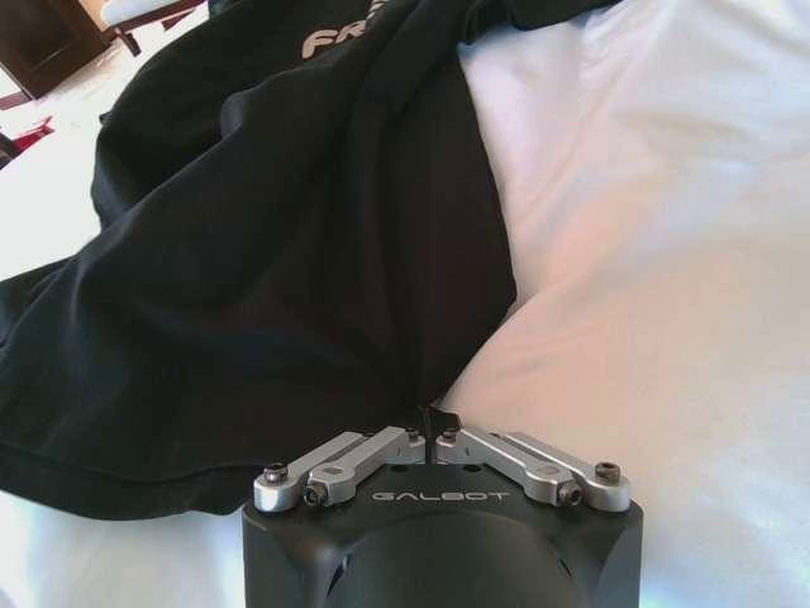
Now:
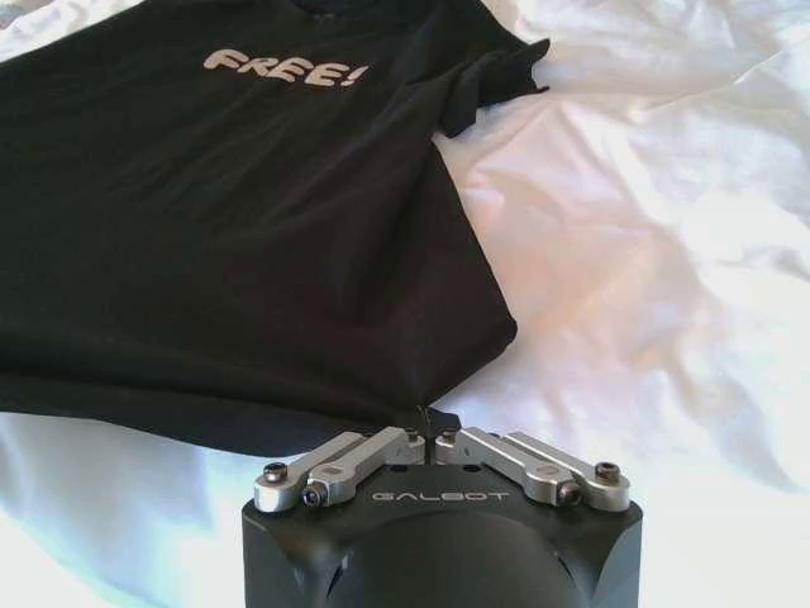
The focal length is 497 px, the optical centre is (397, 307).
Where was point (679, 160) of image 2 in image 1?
out of view
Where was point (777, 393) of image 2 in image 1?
out of view
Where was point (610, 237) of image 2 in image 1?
out of view
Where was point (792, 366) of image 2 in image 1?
out of view
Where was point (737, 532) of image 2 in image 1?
out of view
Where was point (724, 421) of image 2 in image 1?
out of view
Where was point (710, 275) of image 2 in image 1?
out of view
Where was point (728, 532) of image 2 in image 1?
out of view
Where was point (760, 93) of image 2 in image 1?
out of view
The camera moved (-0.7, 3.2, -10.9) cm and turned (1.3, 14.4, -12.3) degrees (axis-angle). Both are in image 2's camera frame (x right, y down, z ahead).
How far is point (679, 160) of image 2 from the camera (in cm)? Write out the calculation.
Match in image 1: out of view, so can't triangulate
Depth ≈ 37.8 cm
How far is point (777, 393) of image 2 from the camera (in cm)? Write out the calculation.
Match in image 1: out of view, so can't triangulate
Depth ≈ 23.9 cm
